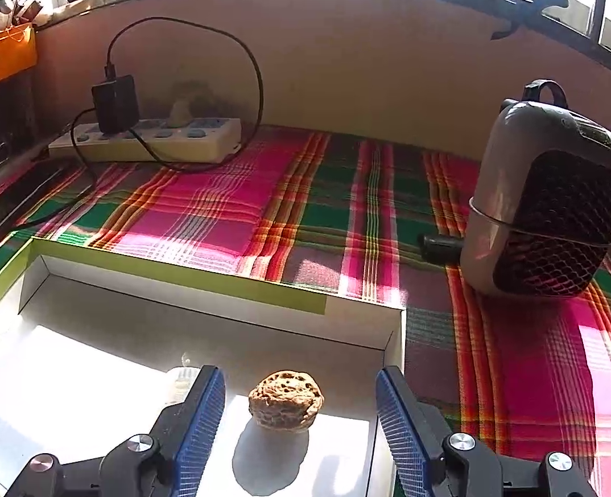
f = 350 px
> How far does the camera sit from the tray at <209, 278>?
It's roughly 17.6 centimeters from the lens.
> Depth reading at point <280, 356>?
Approximately 17.4 centimeters.
> Find the distance between the walnut at <287, 403> and the camera.
Roughly 12.8 centimeters.
> So how far away from us is point <471, 374> in this picture?
Estimated at 17.3 centimeters.
> What's the z-distance of point <484, 28> from the camera?
That's 30.3 centimeters.
> what is distance of point <304, 41> to the camera
I'd say 36.6 centimeters.
> depth of point <106, 434>
Point <106, 434> sits about 13.2 centimeters away.
